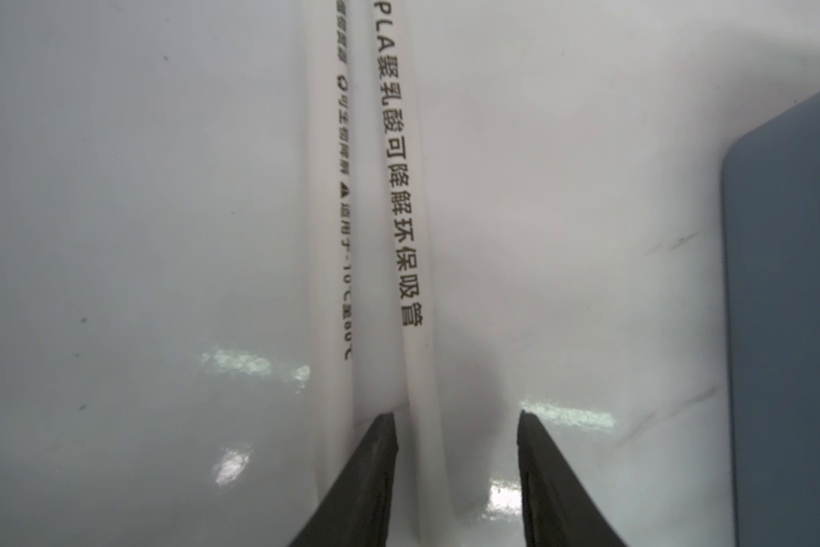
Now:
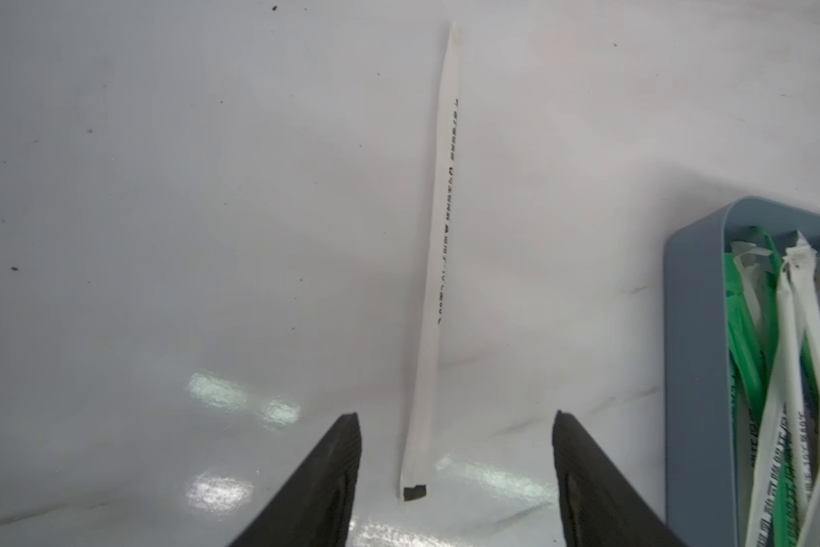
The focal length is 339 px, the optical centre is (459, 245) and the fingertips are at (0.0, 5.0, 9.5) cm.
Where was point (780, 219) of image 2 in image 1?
out of view
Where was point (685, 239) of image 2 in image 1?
[771, 137]
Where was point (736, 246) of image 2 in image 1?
out of view
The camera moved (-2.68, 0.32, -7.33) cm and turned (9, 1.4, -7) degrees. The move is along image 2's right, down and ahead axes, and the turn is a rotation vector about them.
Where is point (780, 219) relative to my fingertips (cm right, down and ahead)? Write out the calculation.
Match in image 1: out of view, so can't triangulate
Depth: about 19.2 cm
Right of the camera = (x - centre x) * depth / focal length = (780 - 459) * 19.2 / 339 = 18.2 cm
Down from the camera = (y - centre y) * depth / focal length = (219 - 245) * 19.2 / 339 = -1.5 cm
Offset = (right, down, depth) - fingertips = (18.2, -1.5, 19.2) - (0.0, 5.0, 9.5) = (18.2, -6.5, 9.7) cm
Between the fingers? no
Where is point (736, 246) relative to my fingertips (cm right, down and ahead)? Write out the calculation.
Match in image 1: out of view, so can't triangulate
Depth: about 21.3 cm
Right of the camera = (x - centre x) * depth / focal length = (736 - 459) * 21.3 / 339 = 17.4 cm
Down from the camera = (y - centre y) * depth / focal length = (246 - 245) * 21.3 / 339 = 0.1 cm
Offset = (right, down, depth) - fingertips = (17.4, 0.1, 21.3) - (0.0, 5.0, 9.5) = (17.4, -4.9, 11.8) cm
Between the fingers? no
